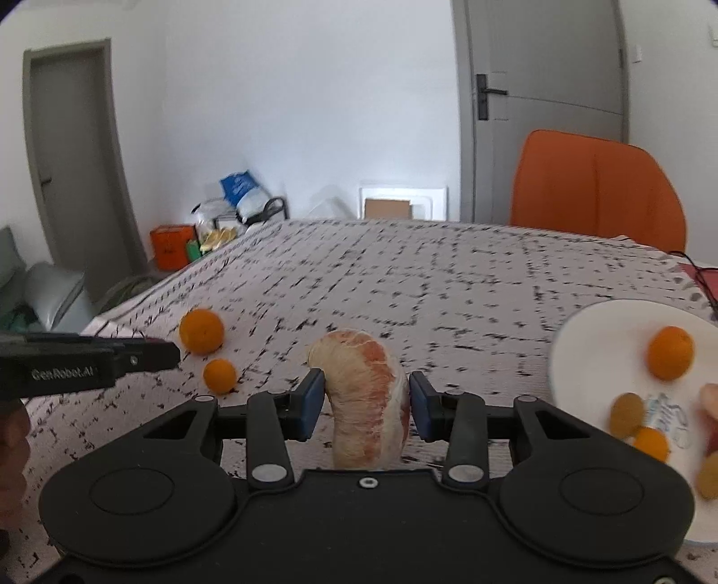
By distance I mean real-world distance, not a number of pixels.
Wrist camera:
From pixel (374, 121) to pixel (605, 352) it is 1.65 m.
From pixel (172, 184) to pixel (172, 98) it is 0.65 m.
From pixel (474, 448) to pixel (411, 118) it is 1.70 m.
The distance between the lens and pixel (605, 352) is 0.19 m.
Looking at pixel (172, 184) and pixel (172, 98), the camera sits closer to pixel (172, 98).
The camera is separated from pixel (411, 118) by 1.49 m.
